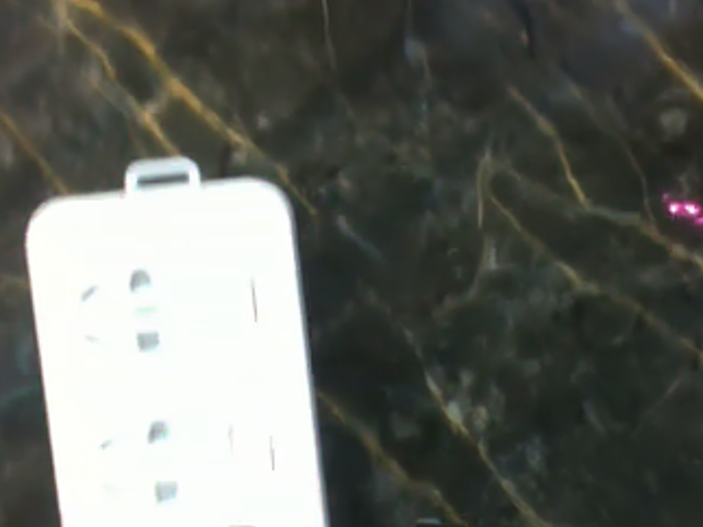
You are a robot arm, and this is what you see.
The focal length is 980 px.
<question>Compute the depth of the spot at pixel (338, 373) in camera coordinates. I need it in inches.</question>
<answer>11.5 inches.</answer>
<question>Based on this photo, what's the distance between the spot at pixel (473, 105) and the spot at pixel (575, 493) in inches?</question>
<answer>4.7 inches.</answer>
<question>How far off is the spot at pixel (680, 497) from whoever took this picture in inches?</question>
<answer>11.7 inches.</answer>
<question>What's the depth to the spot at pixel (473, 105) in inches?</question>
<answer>11.4 inches.</answer>
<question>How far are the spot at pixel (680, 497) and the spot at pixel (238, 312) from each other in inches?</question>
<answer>5.7 inches.</answer>
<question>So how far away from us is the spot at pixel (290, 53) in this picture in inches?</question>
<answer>11.3 inches.</answer>
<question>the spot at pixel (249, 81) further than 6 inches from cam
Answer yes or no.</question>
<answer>Yes.</answer>
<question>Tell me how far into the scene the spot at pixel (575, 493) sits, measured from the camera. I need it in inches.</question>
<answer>11.7 inches.</answer>
